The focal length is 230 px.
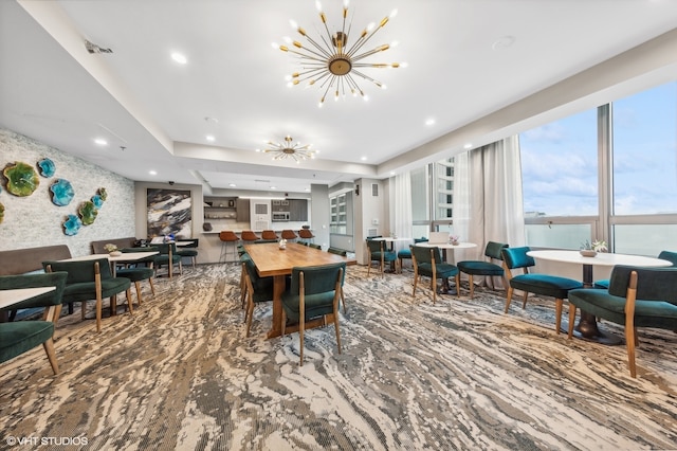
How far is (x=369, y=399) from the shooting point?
157cm

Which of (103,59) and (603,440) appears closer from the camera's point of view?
(603,440)

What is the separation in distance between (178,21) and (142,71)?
963 millimetres

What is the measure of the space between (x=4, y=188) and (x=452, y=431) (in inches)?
222

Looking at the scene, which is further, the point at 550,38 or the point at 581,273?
the point at 581,273

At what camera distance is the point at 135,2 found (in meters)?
1.69

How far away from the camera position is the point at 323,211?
8820mm

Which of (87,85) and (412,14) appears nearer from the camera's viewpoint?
(412,14)

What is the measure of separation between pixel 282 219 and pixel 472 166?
24.6 feet

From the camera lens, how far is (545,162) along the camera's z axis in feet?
12.0

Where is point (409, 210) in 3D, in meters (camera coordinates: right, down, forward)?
(1.92, -0.41, 6.09)

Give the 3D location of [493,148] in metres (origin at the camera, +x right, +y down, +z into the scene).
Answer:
(2.81, -1.39, 4.11)

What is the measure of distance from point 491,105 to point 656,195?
7.06 ft

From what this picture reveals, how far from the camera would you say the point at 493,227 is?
4117mm

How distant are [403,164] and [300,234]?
4.22 meters

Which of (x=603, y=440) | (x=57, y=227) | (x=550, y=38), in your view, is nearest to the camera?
(x=603, y=440)

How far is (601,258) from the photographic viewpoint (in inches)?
94.4

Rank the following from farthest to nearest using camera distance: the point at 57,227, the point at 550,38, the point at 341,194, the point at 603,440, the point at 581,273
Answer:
the point at 341,194 → the point at 57,227 → the point at 581,273 → the point at 550,38 → the point at 603,440

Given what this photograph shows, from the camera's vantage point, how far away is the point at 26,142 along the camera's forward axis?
3305mm

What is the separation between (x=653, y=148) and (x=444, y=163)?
298 cm

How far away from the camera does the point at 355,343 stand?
7.55 ft

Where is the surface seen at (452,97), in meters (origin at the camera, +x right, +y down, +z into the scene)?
(1.52, -1.71, 3.04)

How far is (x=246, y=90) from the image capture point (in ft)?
9.20
